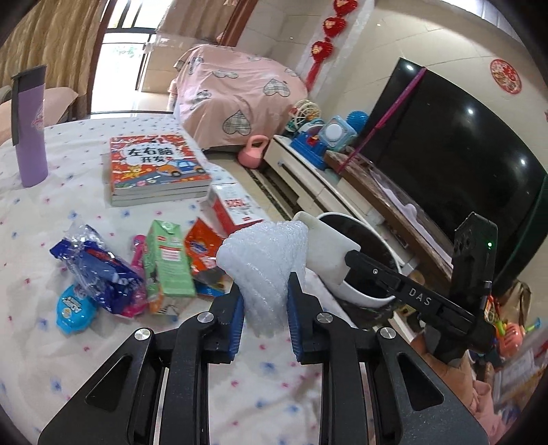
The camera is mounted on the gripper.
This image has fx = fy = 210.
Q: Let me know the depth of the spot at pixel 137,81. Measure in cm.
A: From where the picture was taken, the spot at pixel 137,81 is about 224.6 cm away.
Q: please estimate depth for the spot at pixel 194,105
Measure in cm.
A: The spot at pixel 194,105 lies at roughly 119.9 cm from the camera.
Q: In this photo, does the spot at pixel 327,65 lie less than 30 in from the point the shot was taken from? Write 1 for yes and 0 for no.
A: 0
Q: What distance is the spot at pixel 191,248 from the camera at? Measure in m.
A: The distance between the lens and the spot at pixel 191,248 is 0.214 m.
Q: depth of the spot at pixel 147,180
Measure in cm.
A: The depth of the spot at pixel 147,180 is 26.0 cm.
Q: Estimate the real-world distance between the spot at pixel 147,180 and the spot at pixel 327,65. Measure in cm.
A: In the real scene, the spot at pixel 147,180 and the spot at pixel 327,65 are separated by 159.7 cm, point to point.
